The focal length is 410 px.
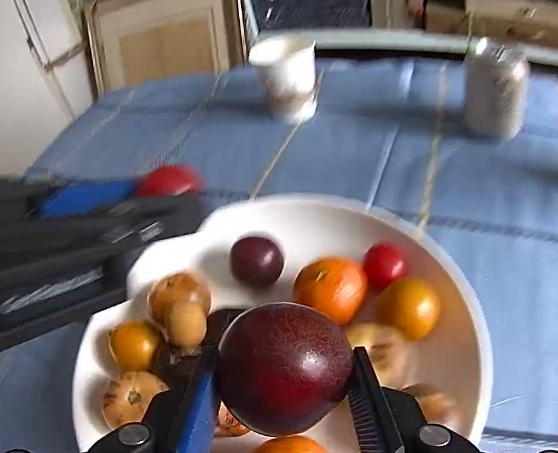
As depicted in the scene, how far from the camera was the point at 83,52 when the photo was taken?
1392 millimetres

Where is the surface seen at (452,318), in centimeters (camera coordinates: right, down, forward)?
(10.3, 5.4, 22.2)

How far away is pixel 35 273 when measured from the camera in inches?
2.98

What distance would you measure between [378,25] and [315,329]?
4.196 feet

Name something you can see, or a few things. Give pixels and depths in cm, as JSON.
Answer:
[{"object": "small red tomato", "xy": [385, 264], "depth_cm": 25.1}, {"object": "dark red plum", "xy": [284, 377], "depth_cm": 9.8}, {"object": "plate", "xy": [477, 334], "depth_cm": 20.3}]

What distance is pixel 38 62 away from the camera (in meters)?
1.222

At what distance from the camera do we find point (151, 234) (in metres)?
0.139

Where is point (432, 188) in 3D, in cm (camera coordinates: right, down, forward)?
(13.4, -3.4, 34.0)

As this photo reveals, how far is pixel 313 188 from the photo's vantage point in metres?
0.372

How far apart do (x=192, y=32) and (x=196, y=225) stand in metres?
1.245

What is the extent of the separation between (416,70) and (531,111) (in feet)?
0.506

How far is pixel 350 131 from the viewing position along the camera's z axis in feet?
1.389

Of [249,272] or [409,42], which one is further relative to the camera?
[409,42]

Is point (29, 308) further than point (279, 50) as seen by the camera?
No

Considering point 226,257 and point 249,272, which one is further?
point 226,257

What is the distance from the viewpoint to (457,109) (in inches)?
16.61

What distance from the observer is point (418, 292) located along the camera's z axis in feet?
0.732

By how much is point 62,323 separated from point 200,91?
1.755 ft
